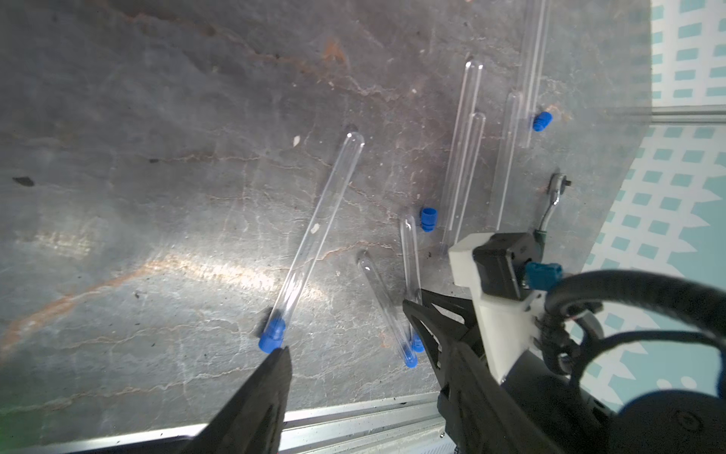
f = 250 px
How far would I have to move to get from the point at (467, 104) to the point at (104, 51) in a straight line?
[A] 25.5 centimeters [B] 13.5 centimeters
A
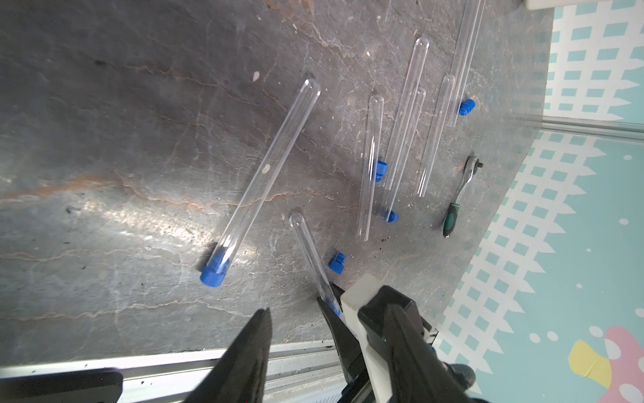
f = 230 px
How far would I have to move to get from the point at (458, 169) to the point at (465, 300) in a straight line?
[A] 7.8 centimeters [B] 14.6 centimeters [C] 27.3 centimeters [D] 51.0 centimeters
D
